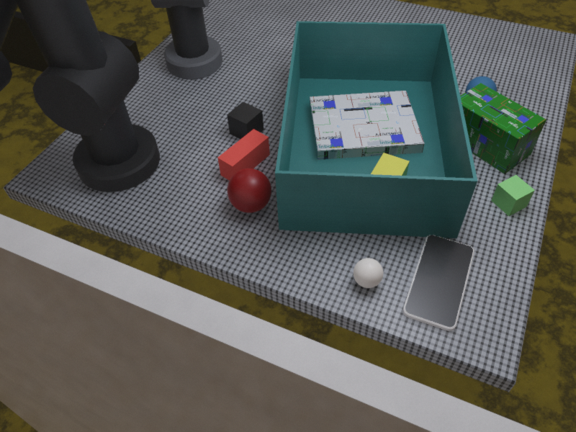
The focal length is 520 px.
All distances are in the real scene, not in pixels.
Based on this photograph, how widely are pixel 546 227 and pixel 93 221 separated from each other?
1542 millimetres

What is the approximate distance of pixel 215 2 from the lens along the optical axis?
121.8cm

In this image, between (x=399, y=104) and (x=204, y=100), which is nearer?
(x=399, y=104)

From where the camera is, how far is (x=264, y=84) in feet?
3.304

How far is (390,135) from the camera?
0.866 metres

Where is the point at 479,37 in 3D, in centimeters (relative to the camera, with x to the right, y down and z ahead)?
(40.1, -37.4, 109.0)

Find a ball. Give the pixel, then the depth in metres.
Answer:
(368, 273), 0.678 metres

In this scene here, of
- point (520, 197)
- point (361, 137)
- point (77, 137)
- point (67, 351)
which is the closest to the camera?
point (67, 351)

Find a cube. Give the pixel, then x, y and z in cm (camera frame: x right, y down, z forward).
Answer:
[245, 120], at (-7.2, -16.0, 87.3)

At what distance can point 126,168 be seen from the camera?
818 millimetres

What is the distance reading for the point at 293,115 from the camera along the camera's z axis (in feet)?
2.926

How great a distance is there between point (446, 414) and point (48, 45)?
0.647 metres

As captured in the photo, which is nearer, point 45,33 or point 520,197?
point 45,33

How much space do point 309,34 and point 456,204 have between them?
43.6 centimetres

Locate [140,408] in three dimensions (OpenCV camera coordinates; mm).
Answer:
(-138, 179, 484)

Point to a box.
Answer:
(500, 127)

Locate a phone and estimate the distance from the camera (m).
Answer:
(439, 283), 0.697 m

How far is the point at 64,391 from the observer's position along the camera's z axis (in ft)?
1.965

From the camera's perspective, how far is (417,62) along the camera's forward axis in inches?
37.91

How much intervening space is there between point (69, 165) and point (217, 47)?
0.373 metres

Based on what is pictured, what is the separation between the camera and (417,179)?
67.0 cm
